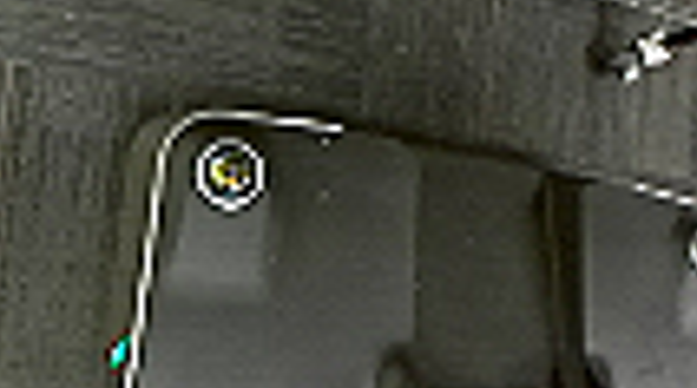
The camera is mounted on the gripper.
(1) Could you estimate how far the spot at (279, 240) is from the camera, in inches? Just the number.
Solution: 18.8
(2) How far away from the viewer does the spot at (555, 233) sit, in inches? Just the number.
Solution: 24.5
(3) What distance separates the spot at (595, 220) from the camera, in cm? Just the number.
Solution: 60.8
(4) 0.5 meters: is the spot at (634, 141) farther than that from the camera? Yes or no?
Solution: Yes.
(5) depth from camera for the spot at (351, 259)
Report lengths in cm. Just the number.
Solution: 49.8
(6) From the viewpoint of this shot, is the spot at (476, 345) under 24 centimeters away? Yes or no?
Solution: No.
